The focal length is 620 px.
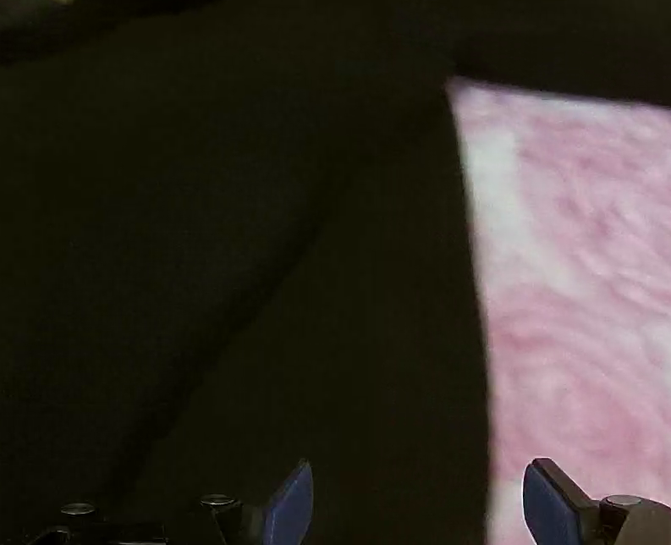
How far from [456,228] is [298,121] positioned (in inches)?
3.97

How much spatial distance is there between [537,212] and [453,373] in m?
0.099

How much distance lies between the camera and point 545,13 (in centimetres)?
36.1

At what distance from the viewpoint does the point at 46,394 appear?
257 millimetres

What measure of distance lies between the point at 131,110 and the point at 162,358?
0.501 feet

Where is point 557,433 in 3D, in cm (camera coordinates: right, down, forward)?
(9.1, 6.7, 24.1)

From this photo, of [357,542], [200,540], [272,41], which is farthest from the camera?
[272,41]

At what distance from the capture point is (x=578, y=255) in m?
0.283

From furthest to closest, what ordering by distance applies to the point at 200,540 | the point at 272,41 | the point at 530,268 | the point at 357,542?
1. the point at 272,41
2. the point at 530,268
3. the point at 357,542
4. the point at 200,540

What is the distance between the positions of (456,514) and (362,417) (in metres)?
0.053

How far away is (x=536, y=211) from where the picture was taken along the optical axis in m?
0.296

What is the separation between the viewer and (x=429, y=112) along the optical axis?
321mm

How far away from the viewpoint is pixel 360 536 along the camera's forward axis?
0.725 feet

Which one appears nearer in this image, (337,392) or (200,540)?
(200,540)

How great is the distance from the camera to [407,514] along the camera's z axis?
22.4cm

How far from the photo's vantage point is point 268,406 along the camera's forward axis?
0.248 meters

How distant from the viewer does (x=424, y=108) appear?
1.054 feet

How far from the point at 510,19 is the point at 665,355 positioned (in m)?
0.227

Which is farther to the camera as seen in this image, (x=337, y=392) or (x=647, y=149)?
(x=647, y=149)

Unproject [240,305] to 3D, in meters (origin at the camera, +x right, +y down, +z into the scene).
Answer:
(-0.041, 0.014, 0.270)

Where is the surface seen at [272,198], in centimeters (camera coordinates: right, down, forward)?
(-3.0, -3.5, 29.6)

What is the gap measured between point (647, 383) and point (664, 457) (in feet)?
0.113
